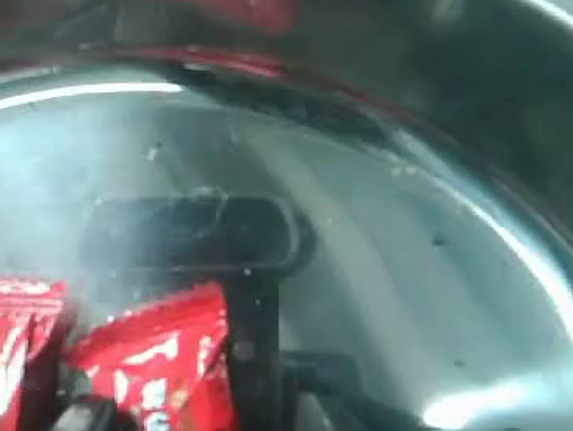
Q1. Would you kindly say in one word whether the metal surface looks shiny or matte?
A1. Shiny

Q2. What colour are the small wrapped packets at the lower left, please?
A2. The packets are mainly red.

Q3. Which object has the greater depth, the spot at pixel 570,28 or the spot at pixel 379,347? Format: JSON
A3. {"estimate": "spot at pixel 379,347"}

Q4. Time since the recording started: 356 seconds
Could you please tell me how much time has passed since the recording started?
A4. 356 seconds

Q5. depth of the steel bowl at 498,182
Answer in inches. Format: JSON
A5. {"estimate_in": 5.1}

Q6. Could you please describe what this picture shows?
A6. A close, slightly blurry view into a shiny, round metal container with small, shiny wrapped packets at the lower left and dark reflections on its surface.

